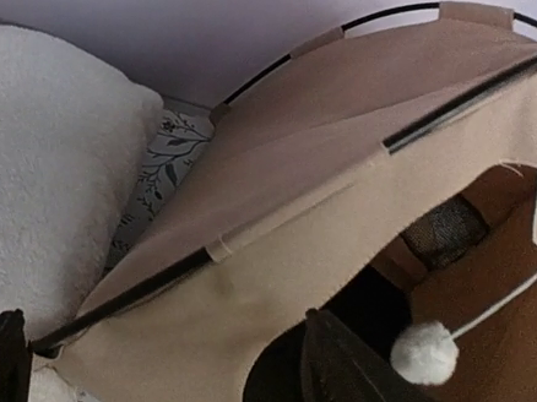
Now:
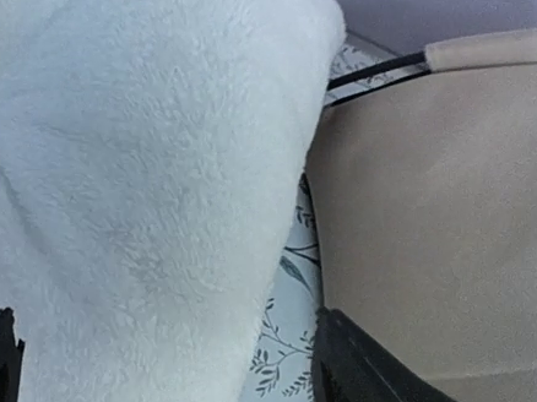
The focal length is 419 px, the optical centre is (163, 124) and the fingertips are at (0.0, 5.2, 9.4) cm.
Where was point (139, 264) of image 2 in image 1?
out of view
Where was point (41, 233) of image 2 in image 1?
out of view
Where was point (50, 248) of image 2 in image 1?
out of view
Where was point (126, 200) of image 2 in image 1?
out of view
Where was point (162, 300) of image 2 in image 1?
[8, 299]
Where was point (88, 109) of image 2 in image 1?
out of view
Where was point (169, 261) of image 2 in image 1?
[12, 274]
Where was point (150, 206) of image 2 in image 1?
[0, 238]
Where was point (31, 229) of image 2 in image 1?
out of view
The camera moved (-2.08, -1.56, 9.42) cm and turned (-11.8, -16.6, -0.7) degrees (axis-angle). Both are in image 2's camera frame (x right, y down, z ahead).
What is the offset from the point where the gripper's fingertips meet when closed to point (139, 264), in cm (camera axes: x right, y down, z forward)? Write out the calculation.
Same point in image 1: out of view, so can't triangulate
Estimated depth: about 15.0 cm
Right of the camera: about -0.9 cm
Down from the camera: about 5.2 cm
Offset = (right, down, depth) - fingertips = (-0.9, 5.2, 15.0) - (0.0, 5.2, 9.4) = (-0.9, 0.0, 5.6) cm
Would closing now pinch that exact spot? no
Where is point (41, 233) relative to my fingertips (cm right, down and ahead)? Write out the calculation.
Same point in image 1: out of view, so can't triangulate
Estimated depth: about 15.5 cm
Right of the camera: about -4.8 cm
Down from the camera: about 4.3 cm
Offset = (right, down, depth) - fingertips = (-4.8, 4.3, 15.5) - (0.0, 5.2, 9.4) = (-4.8, -0.9, 6.1) cm
Would closing now pinch that exact spot? no
